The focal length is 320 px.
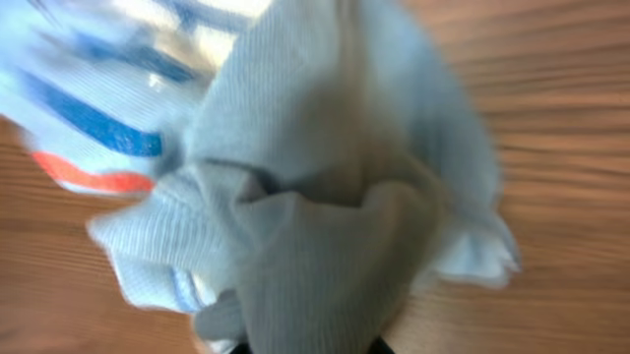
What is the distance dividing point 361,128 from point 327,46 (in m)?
0.040

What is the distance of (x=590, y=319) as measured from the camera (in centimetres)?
14.0

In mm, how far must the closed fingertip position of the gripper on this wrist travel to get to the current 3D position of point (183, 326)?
148

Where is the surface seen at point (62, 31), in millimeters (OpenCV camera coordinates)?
(-147, -85, 186)

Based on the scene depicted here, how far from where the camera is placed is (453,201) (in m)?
0.142

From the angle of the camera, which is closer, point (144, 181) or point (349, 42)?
point (349, 42)

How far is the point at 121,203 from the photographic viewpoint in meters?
0.197

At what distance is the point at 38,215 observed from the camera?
8.61 inches

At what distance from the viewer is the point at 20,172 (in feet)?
0.709

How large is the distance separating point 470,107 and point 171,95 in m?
0.147

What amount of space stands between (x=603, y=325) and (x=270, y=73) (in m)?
0.186

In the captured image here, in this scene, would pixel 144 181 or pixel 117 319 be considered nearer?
pixel 144 181

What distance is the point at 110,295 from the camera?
214mm

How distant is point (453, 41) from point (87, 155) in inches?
8.10

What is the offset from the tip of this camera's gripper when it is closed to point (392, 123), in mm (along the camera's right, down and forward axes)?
(37, -59, 51)

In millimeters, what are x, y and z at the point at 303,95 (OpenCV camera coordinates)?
(-4, -37, 147)

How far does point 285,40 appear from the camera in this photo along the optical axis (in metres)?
0.146

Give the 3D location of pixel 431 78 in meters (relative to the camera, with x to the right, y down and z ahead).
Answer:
(0.052, -0.042, 0.139)

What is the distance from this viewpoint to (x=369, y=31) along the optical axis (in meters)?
0.142

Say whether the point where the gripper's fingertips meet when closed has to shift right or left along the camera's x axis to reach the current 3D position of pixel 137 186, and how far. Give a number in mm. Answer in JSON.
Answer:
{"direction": "left", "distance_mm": 102}

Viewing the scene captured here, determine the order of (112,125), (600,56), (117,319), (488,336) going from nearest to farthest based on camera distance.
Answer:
(600,56), (488,336), (112,125), (117,319)

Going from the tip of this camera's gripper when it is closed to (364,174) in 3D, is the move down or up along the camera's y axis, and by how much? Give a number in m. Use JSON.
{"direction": "up", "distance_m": 0.035}

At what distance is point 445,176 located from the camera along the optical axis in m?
0.142

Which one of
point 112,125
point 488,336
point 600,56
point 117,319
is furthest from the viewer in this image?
point 117,319

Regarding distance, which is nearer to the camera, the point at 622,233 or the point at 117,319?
the point at 622,233

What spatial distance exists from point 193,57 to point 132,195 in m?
0.090
